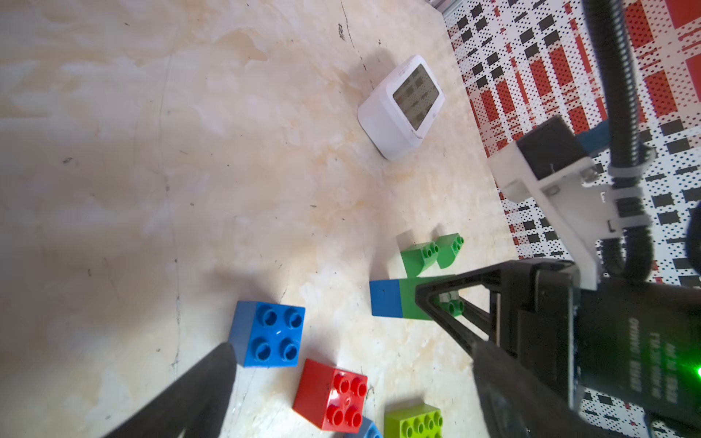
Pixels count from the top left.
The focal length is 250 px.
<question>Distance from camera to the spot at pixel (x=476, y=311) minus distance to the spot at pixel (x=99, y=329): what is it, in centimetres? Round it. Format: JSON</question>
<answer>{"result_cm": 8}</answer>
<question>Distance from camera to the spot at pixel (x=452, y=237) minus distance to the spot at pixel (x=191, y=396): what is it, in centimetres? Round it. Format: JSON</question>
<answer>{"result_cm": 26}</answer>
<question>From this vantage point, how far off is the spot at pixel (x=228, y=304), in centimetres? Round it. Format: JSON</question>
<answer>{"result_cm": 16}</answer>
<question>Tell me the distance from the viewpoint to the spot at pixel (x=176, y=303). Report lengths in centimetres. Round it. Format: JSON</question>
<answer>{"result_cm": 15}</answer>
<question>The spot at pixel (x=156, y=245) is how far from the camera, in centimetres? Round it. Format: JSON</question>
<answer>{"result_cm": 15}</answer>
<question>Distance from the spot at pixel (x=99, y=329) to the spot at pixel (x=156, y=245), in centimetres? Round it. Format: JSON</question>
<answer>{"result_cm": 4}</answer>
